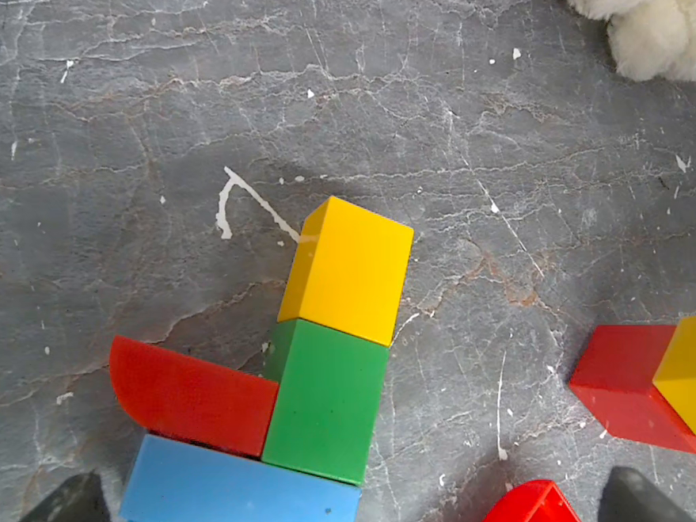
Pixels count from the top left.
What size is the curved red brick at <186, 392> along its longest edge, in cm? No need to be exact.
Looks like 4 cm.
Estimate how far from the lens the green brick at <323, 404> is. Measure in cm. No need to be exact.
Looks like 16 cm.
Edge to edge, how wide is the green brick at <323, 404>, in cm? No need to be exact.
Approximately 3 cm.
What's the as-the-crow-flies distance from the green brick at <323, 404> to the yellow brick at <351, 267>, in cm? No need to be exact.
Straight line: 4 cm.
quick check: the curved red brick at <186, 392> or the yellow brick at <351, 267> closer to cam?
The curved red brick is the nearer one.
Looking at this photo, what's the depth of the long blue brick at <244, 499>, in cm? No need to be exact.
It's 15 cm away.
